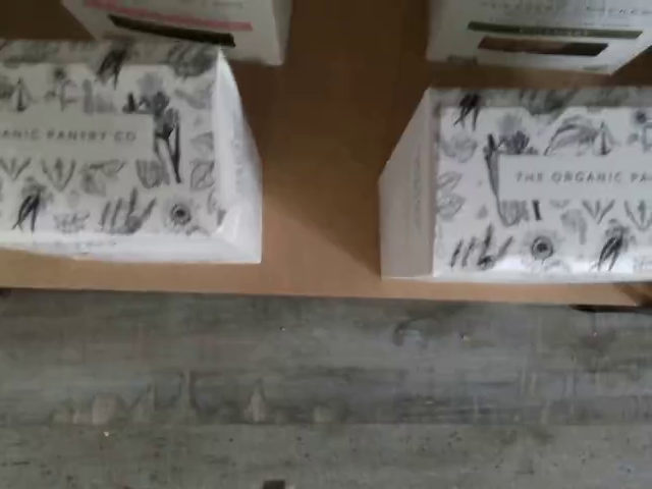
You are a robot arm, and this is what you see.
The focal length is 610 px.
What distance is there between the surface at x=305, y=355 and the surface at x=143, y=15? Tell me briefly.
24.8 cm or so.
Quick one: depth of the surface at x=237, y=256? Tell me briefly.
I'd estimate 31.4 cm.
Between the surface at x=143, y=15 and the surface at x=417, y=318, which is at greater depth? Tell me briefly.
That would be the surface at x=417, y=318.
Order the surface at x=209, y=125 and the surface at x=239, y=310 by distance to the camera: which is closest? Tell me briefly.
The surface at x=209, y=125 is the nearer one.
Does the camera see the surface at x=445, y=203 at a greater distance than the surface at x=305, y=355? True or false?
False.
